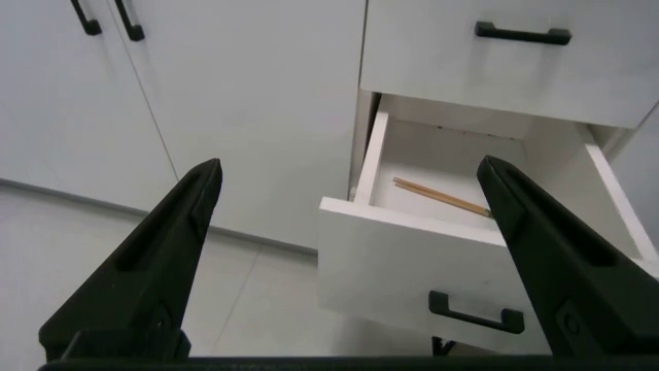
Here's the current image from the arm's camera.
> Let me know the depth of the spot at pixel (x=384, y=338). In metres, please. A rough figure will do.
0.76 m
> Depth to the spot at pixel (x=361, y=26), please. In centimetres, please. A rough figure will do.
45 cm
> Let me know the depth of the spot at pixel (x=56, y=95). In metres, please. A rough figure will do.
0.67 m
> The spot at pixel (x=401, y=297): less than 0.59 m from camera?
yes
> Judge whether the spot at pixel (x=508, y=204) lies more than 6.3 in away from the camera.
no
